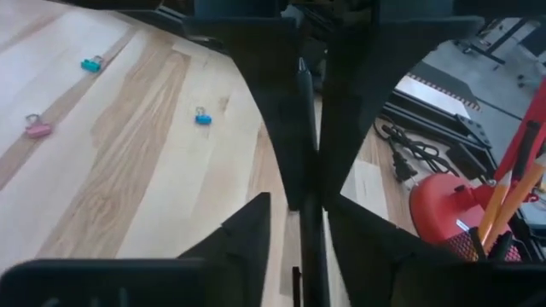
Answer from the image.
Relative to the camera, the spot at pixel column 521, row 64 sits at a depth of 378 centimeters.
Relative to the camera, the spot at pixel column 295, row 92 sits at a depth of 9 centimeters.
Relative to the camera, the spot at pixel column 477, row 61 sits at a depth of 371 centimeters.
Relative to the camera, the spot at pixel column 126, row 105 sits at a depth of 28 centimeters.
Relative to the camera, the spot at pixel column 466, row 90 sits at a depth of 305 centimeters.
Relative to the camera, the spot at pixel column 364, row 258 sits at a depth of 7 centimeters.
